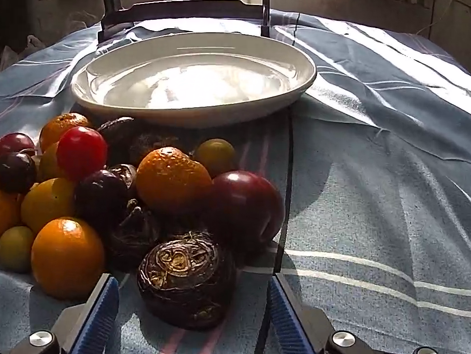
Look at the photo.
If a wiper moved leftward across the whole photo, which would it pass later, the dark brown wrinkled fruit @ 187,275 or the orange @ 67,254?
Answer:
the orange
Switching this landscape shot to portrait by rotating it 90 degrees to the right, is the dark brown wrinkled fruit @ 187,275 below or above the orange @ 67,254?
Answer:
below
